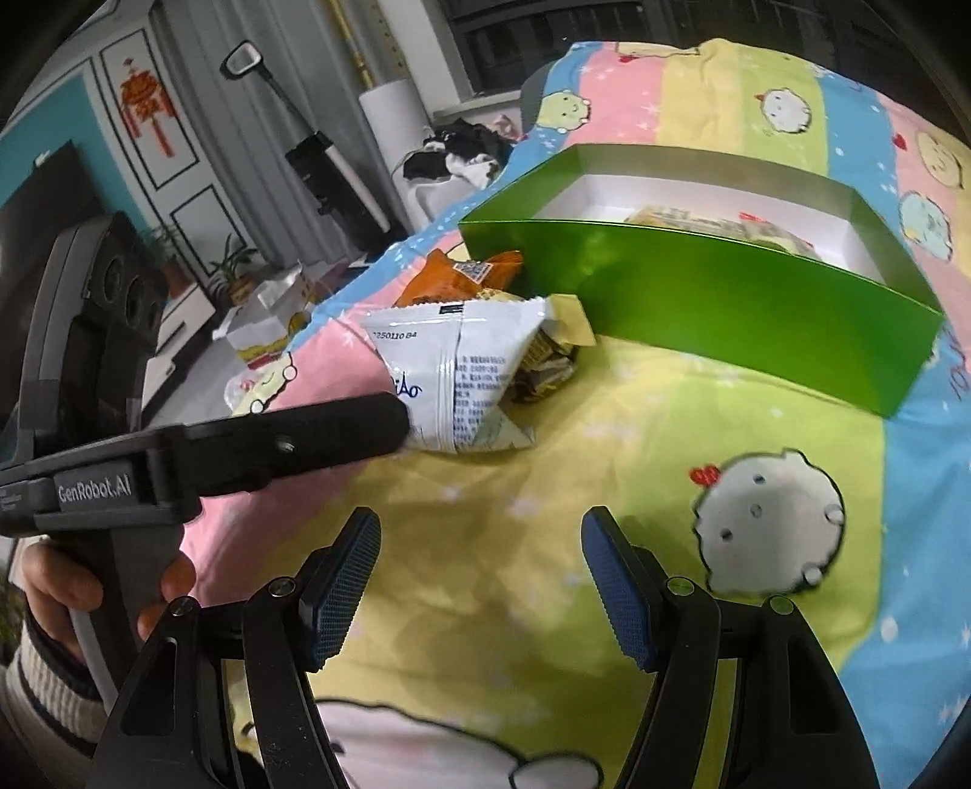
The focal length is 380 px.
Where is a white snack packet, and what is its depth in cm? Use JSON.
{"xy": [462, 376], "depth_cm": 13.8}
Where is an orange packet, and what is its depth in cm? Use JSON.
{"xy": [462, 273], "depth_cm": 18.3}
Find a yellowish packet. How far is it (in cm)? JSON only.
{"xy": [551, 358], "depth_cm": 16.1}
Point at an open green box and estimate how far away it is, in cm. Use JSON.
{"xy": [716, 296], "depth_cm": 14.2}
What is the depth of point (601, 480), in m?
0.15
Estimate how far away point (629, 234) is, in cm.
14.5
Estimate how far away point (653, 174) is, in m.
0.26
